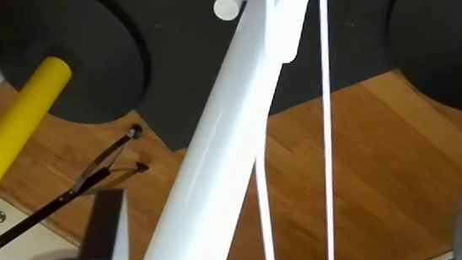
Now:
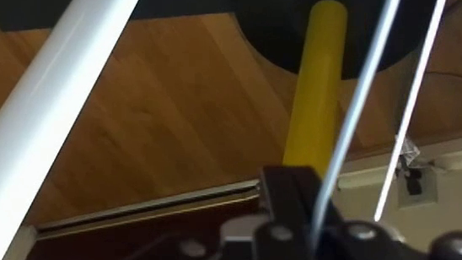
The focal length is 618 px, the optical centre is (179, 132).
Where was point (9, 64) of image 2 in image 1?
hidden
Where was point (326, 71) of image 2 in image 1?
out of view
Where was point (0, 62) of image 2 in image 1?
hidden
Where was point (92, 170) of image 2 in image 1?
out of view
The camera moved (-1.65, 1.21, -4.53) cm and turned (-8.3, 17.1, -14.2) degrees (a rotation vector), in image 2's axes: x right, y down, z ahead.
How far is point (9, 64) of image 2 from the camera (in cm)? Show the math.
Same point in image 1: hidden, so can't triangulate
Depth ≈ 147.3 cm
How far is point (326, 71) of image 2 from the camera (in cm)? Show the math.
Same point in image 1: out of view, so can't triangulate
Depth ≈ 94.8 cm
